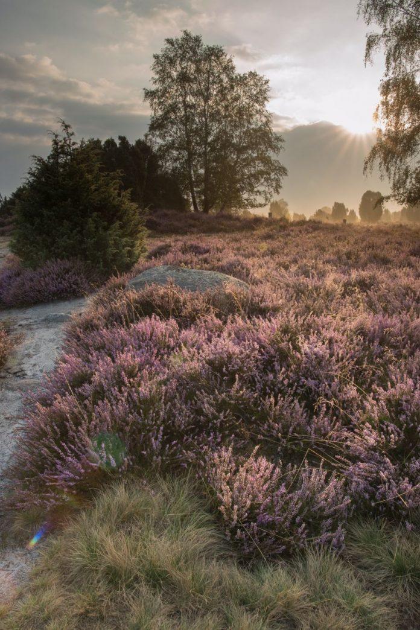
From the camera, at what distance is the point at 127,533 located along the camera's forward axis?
2.01m

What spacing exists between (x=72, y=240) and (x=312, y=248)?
24.5 feet

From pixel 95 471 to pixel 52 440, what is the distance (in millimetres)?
436

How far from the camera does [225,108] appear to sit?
27781 millimetres

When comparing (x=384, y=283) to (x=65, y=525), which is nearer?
(x=65, y=525)

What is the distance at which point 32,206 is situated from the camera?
8852 mm

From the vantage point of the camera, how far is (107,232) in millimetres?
8953

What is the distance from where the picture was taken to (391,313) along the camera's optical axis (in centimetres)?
481

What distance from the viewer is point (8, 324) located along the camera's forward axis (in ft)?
21.3

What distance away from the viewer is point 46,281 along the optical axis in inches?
309

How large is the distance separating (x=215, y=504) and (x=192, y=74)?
31273 millimetres

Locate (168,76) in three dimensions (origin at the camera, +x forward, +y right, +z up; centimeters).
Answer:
(2714, -309, 1784)

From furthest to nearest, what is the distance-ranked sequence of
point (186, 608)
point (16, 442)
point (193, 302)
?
1. point (193, 302)
2. point (16, 442)
3. point (186, 608)

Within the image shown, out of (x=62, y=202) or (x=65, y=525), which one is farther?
(x=62, y=202)

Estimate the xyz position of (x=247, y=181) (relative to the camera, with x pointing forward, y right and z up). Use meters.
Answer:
(29.62, 3.03, 10.90)

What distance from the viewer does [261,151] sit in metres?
29.3

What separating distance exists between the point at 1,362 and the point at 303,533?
14.4 ft

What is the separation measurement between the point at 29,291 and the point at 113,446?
20.4 ft

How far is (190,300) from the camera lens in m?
5.36

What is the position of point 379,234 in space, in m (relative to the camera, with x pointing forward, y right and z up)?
(15.88, 7.40, 3.52)

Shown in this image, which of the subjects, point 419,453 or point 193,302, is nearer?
point 419,453

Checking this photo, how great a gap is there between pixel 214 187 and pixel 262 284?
25.3m

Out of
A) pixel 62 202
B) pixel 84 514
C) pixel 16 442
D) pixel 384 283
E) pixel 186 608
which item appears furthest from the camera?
pixel 62 202
